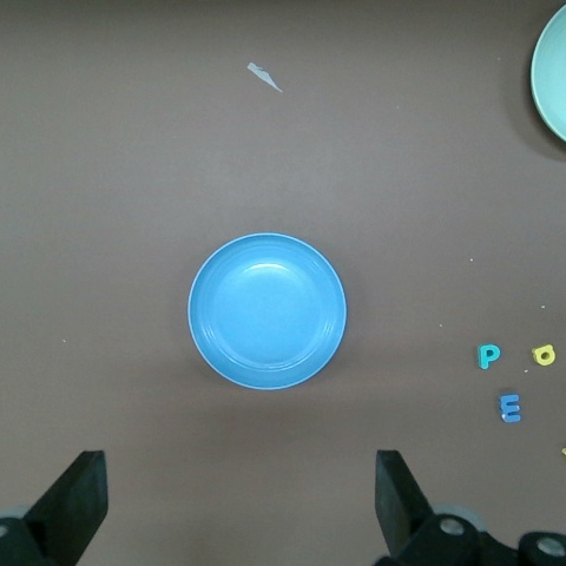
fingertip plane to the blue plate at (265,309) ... 426 millimetres
